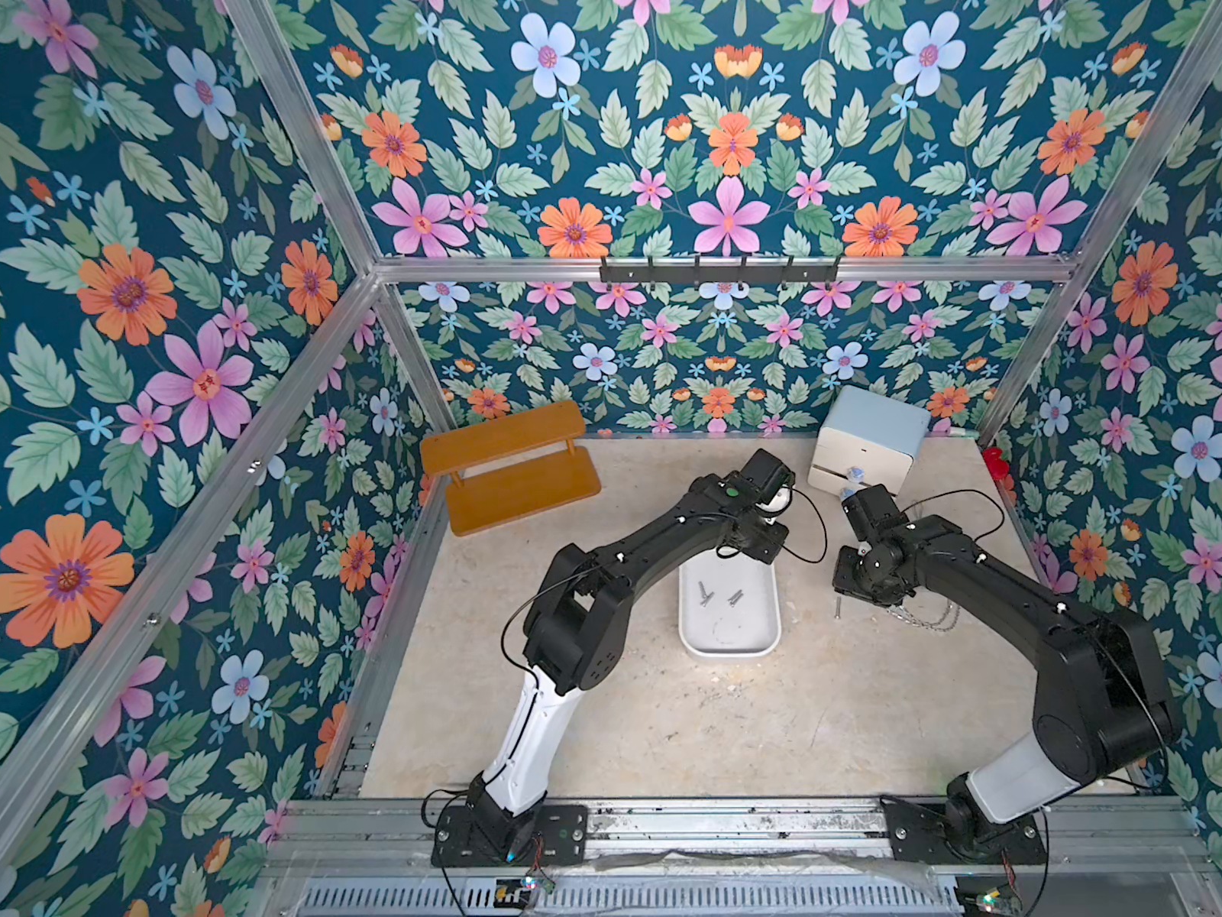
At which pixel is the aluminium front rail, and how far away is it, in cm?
(702, 860), 73.2 cm
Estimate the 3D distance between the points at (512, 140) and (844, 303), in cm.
60.4
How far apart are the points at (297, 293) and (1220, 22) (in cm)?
125.5
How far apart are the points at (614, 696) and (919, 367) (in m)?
0.856
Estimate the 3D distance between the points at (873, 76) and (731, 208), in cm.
25.2
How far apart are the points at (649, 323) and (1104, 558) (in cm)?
88.4
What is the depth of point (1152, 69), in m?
0.746
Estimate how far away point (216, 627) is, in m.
0.670
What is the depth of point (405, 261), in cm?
95.4
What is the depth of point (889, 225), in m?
0.909
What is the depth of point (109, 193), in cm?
54.7
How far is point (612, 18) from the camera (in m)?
0.701
